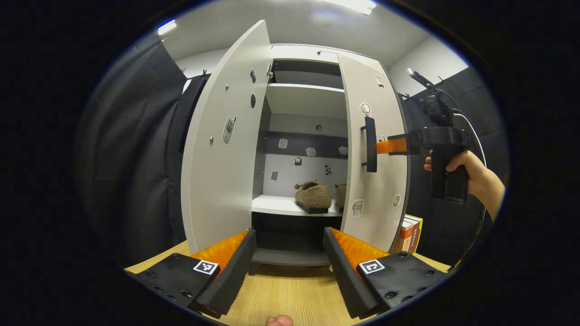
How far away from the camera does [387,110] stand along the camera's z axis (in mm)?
331

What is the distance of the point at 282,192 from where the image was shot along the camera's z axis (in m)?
0.664

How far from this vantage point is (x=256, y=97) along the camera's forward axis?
352 millimetres

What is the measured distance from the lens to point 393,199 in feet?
1.045

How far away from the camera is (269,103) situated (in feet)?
1.869

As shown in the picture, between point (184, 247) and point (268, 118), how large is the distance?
87.6cm

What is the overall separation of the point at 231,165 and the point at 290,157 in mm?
415

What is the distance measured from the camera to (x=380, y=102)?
1.081 ft

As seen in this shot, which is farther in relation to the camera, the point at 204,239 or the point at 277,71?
the point at 277,71

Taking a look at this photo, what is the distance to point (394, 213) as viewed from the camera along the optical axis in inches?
12.50

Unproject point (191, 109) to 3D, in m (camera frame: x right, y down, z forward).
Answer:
(-0.740, -0.487, 0.837)

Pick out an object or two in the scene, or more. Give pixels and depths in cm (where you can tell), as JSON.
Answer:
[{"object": "shelf", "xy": [281, 206], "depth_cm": 43.4}, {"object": "cabinet", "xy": [307, 99], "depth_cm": 51.6}, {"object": "wooden counter", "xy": [290, 294]}]

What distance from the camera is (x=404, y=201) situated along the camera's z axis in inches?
12.69

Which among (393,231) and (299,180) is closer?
(393,231)

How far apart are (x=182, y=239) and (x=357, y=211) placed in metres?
1.168

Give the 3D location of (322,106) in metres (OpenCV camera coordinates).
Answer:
(0.141, -0.289, 0.560)

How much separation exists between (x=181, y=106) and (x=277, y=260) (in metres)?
1.209

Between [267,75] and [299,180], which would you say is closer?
[267,75]
